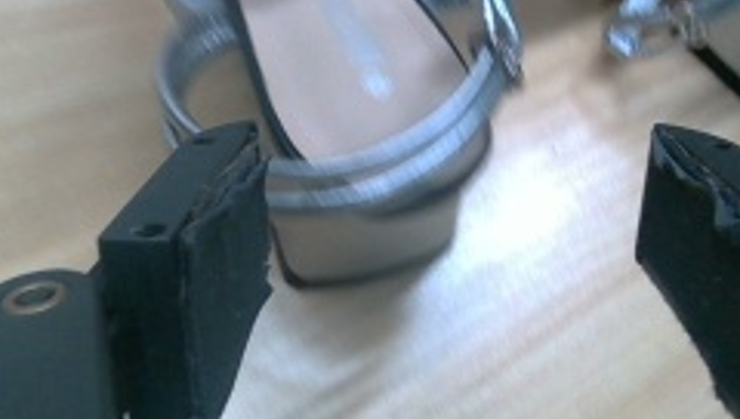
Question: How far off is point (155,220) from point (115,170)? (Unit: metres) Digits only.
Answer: 0.13

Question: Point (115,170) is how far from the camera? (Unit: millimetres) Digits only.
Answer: 193

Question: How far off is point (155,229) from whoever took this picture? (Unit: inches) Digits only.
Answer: 3

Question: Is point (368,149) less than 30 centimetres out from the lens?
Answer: yes

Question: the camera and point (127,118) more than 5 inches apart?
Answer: yes

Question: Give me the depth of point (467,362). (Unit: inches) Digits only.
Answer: 7

